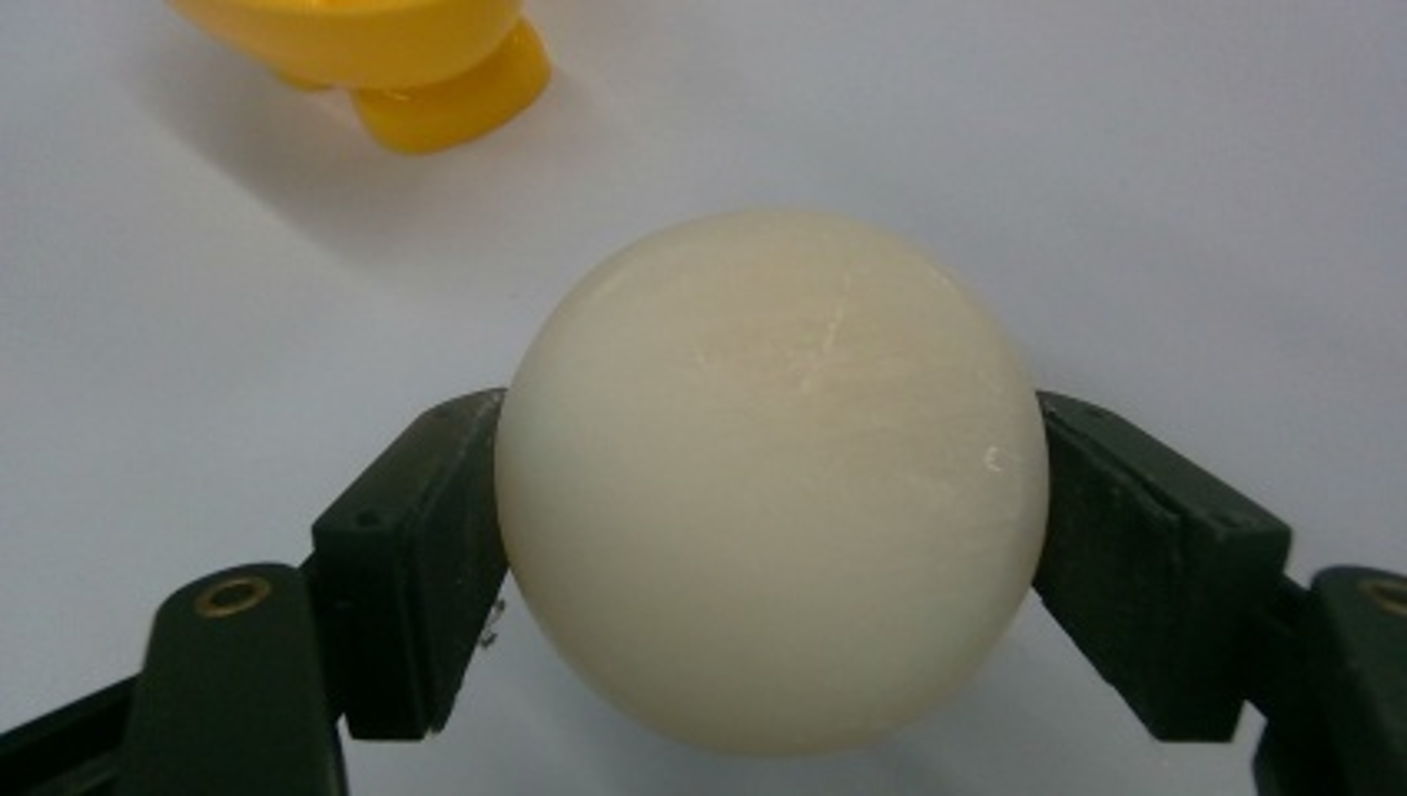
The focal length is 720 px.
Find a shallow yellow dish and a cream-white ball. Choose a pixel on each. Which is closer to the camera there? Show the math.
Shallow yellow dish: pixel (436, 61), depth ≈ 15.0 cm
Cream-white ball: pixel (774, 439), depth ≈ 7.8 cm
Comparison: 7.8 < 15.0
Answer: cream-white ball
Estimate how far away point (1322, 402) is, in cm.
14.5
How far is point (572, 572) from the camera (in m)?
0.081
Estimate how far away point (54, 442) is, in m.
0.164
